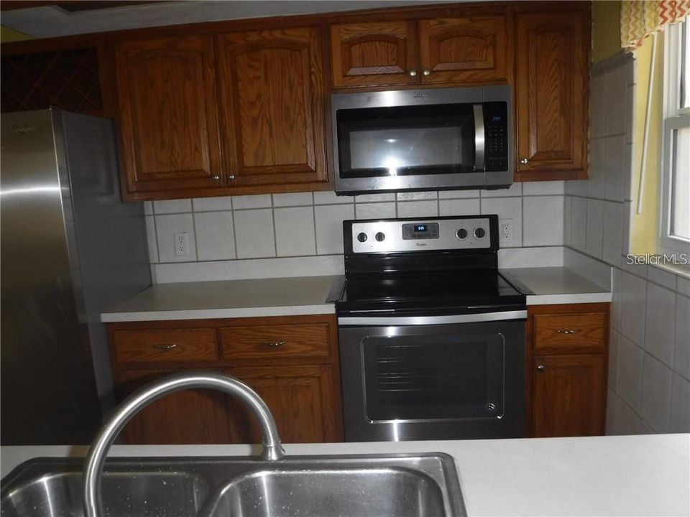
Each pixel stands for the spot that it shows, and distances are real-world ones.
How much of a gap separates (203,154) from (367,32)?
858 millimetres

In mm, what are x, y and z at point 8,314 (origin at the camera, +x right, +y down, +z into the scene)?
(-1250, 207, 1969)

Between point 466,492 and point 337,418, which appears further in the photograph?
point 337,418

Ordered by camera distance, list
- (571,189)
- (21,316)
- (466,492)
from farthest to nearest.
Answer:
1. (571,189)
2. (21,316)
3. (466,492)

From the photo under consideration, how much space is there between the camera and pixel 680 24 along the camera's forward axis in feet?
5.35

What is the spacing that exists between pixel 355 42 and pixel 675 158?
1257 mm

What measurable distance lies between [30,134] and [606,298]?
2.23 m

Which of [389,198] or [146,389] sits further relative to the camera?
[389,198]

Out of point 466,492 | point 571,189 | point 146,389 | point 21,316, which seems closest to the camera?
point 146,389

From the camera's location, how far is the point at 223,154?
2291 mm

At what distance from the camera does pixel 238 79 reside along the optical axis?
2232 millimetres

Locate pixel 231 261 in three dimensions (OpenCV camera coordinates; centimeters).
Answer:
(-56, 1, 262)

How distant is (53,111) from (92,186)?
0.32 m

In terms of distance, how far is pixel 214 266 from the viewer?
8.63ft

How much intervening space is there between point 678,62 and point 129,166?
2117 millimetres

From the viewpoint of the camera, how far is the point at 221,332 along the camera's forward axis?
213 cm

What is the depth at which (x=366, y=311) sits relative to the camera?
2027 mm

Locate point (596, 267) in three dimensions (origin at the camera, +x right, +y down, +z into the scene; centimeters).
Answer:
(102, 4, 216)

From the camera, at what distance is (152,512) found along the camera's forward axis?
913mm

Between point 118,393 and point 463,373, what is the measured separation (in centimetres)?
141

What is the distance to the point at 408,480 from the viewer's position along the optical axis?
0.87 metres

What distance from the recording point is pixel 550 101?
2174 mm

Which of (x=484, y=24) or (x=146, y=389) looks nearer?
(x=146, y=389)
